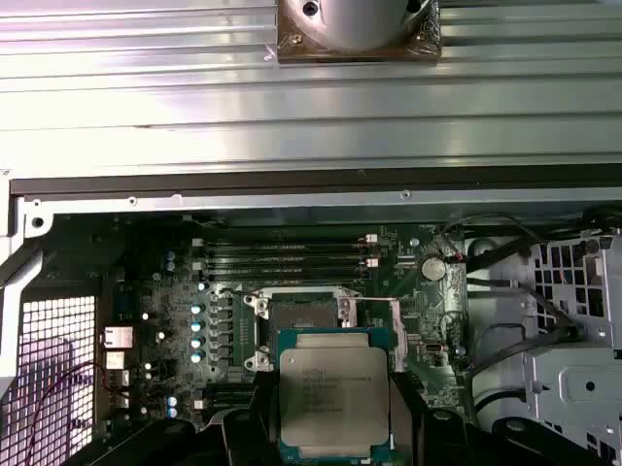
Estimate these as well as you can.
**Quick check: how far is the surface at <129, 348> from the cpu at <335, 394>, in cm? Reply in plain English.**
22 cm

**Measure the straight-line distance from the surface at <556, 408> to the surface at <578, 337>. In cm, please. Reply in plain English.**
approx 6 cm

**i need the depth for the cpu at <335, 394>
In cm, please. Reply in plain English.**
That's 15 cm.

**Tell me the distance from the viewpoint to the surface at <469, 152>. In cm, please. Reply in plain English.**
Estimated at 37 cm.

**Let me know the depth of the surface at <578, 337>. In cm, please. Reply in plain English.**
The surface at <578, 337> sits about 27 cm away.

